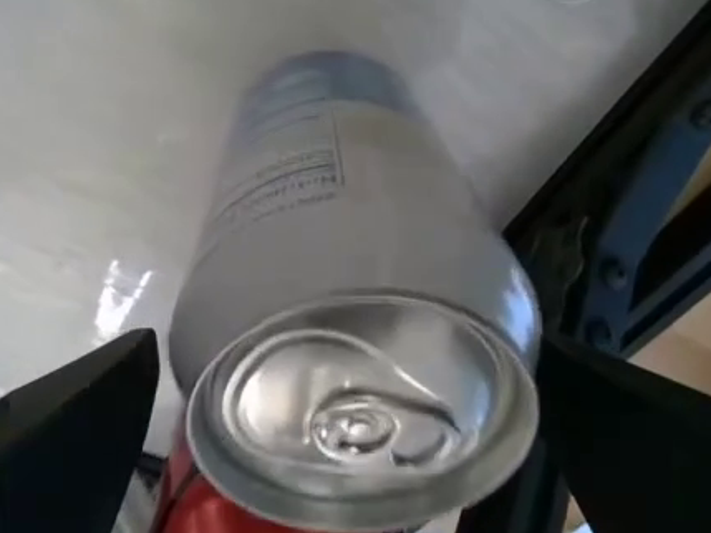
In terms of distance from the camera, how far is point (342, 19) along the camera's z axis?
0.167 meters

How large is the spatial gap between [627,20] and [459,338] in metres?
0.142

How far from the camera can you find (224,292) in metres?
0.086

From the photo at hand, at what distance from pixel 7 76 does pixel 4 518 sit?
0.161 m

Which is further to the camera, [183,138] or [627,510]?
[183,138]

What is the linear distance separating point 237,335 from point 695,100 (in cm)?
16.4

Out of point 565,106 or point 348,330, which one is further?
point 565,106

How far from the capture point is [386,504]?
0.332ft

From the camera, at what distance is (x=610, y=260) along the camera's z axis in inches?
6.92

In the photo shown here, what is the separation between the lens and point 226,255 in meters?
0.091

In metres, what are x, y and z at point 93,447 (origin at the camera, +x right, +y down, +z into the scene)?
(-0.039, 0.027, 0.076)

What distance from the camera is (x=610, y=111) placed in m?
0.193

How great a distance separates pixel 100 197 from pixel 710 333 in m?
0.274

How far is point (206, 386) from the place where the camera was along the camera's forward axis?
85mm

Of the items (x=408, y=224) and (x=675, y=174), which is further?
(x=675, y=174)

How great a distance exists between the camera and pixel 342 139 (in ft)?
0.353

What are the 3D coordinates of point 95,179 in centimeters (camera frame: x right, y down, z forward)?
(-9.6, -3.2, 18.9)

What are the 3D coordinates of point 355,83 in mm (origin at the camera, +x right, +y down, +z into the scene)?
(0, -51, 151)

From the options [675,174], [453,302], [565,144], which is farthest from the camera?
[565,144]

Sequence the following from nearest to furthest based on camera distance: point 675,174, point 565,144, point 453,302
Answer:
point 453,302
point 675,174
point 565,144

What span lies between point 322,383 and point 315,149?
4.5 centimetres

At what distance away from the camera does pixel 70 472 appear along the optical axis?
2.75 inches

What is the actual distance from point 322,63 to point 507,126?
72 mm
